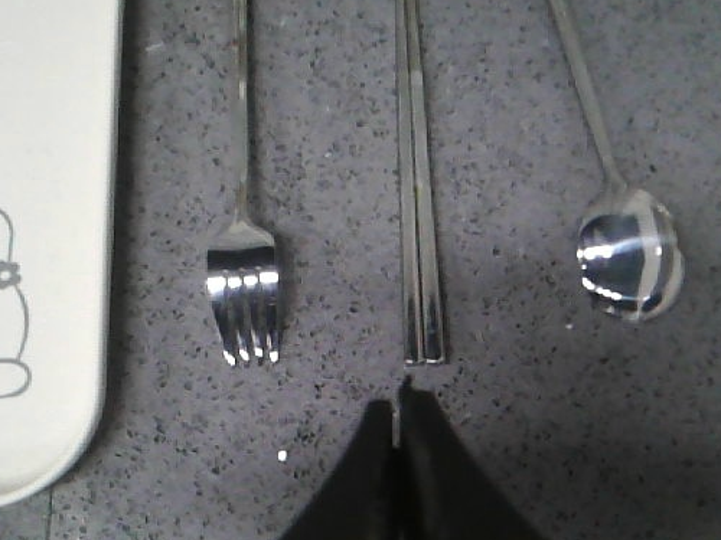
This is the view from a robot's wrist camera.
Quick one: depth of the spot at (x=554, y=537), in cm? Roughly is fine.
23cm.
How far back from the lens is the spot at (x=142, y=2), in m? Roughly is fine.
0.29m.
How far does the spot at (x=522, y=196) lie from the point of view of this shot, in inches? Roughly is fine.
10in.
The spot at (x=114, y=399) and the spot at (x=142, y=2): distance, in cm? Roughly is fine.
16cm.
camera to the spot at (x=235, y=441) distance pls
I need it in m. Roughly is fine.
0.24m.
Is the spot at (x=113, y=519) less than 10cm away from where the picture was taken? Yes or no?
No.
